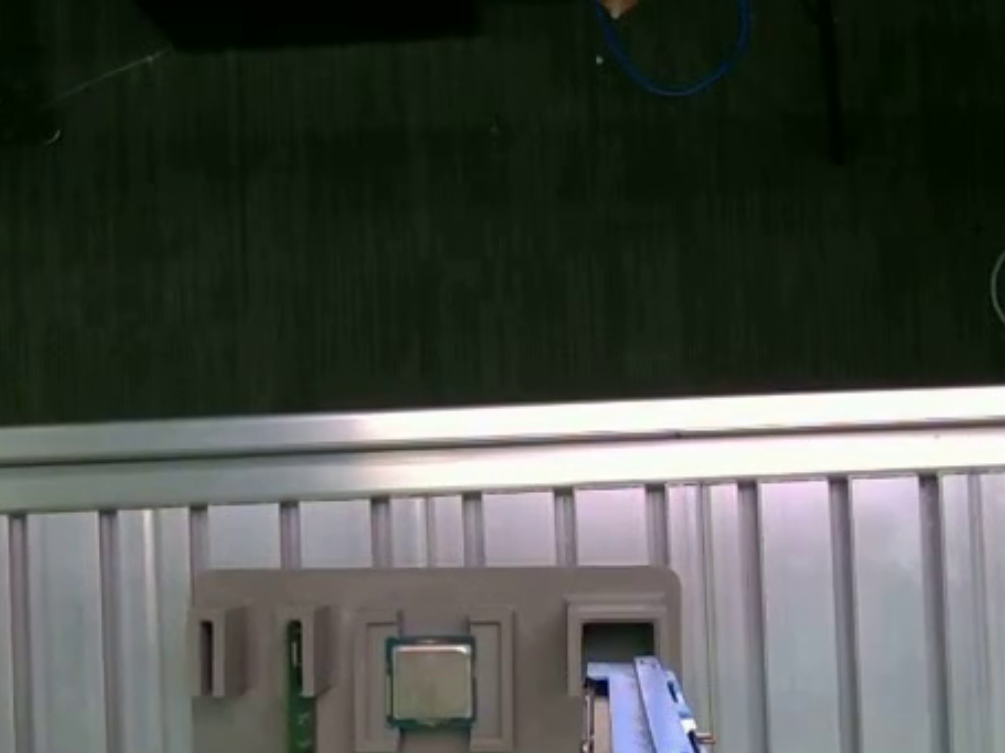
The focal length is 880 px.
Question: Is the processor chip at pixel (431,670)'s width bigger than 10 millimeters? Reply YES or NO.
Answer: YES

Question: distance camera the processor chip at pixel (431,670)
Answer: 355 millimeters

